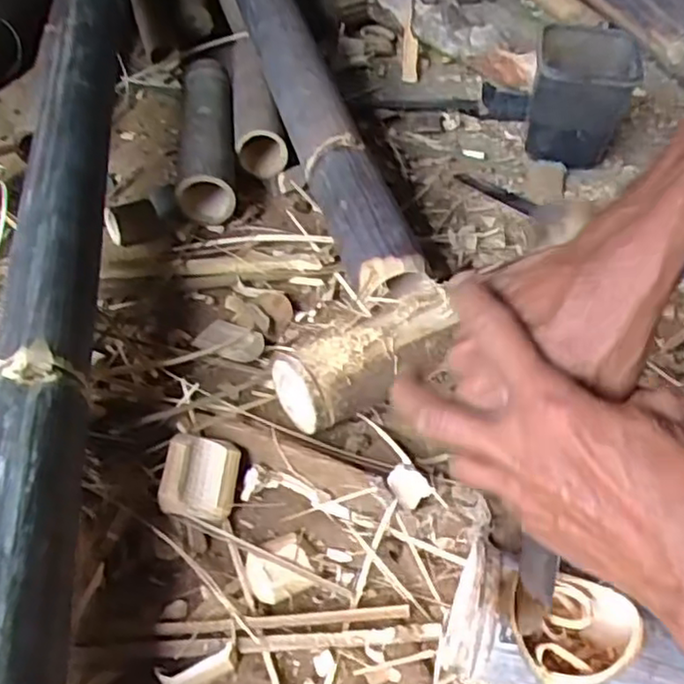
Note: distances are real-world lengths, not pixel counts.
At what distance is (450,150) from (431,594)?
1.791ft

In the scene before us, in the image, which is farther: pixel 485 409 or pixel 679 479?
pixel 485 409

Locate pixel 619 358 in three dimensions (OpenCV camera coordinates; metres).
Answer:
(0.125, 0.007, 0.311)

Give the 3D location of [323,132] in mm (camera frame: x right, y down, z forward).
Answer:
(-18, -203, 668)

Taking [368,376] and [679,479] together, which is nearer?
[679,479]

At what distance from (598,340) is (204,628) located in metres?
0.277

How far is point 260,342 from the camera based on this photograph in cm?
55.9

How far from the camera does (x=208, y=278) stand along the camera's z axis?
0.609 metres

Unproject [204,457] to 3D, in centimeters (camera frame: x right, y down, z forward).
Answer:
(-9.4, 7.9, 47.2)

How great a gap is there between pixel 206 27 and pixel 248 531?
71.7cm

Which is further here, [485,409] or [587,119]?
[587,119]

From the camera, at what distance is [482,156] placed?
0.819 meters

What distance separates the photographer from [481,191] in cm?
75.7

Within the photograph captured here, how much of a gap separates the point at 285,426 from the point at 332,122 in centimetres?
31.2

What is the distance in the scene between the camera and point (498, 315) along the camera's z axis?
32.2cm

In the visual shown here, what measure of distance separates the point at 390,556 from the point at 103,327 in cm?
28.3

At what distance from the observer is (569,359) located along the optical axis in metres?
0.313

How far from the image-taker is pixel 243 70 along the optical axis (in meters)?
0.773

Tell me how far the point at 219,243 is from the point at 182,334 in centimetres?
11.4

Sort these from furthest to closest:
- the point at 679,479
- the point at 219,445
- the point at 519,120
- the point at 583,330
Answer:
the point at 519,120 → the point at 219,445 → the point at 583,330 → the point at 679,479

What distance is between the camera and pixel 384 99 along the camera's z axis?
885 mm

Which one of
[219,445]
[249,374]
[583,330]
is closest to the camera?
[583,330]

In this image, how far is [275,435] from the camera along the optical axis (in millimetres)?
493
